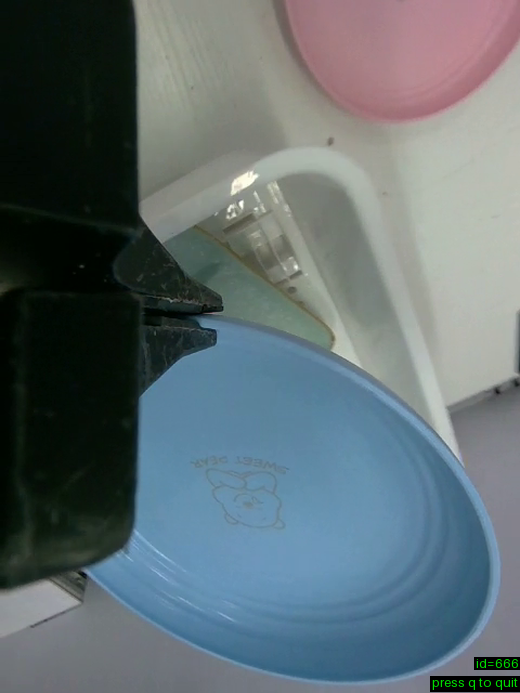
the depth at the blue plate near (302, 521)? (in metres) 0.187 m
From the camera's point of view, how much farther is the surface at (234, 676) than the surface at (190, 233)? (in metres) 0.180 m
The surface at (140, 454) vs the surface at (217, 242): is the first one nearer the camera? yes
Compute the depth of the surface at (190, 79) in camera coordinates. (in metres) 0.307 m
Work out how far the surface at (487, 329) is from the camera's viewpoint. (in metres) 0.513 m
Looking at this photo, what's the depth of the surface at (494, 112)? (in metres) 0.368 m
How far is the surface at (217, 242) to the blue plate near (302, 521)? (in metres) 0.207 m
